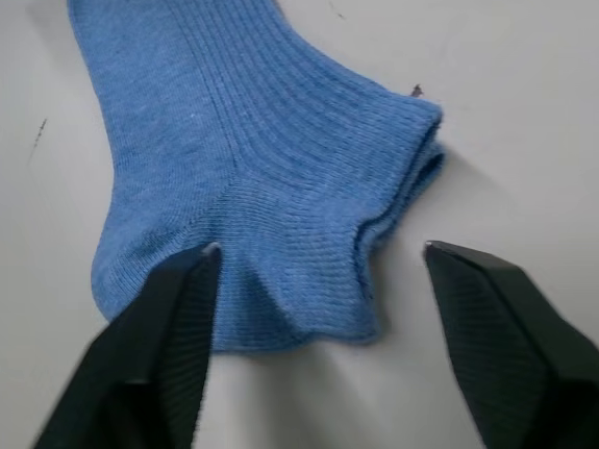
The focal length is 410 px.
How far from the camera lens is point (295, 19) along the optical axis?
0.141 m

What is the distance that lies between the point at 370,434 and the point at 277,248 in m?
0.050

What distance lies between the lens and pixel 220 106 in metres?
0.127

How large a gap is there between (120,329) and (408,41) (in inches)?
4.41

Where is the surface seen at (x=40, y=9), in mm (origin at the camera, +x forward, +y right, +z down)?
(193, -128, -106)

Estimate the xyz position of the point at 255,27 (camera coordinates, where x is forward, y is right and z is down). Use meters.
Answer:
(0.135, -0.015, -0.067)

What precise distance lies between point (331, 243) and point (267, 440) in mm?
51

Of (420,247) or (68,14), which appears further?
(68,14)

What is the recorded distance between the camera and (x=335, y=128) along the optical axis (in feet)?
0.361

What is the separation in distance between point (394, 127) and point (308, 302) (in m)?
0.047

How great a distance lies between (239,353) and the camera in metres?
0.107

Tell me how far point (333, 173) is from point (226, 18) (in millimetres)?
77

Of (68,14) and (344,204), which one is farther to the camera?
(68,14)

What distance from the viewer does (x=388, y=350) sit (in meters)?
0.096

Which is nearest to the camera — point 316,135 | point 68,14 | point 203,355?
point 203,355

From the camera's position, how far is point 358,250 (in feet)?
0.298

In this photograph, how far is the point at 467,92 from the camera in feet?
0.364

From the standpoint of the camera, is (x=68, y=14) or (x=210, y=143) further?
(x=68, y=14)

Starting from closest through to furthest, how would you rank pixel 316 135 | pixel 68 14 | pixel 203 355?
pixel 203 355 → pixel 316 135 → pixel 68 14

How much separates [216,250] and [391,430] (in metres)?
0.058

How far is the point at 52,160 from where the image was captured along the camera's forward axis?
15.4 centimetres

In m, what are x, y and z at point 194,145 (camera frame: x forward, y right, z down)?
(0.125, -0.033, -0.025)

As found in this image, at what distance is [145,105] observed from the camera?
141 mm
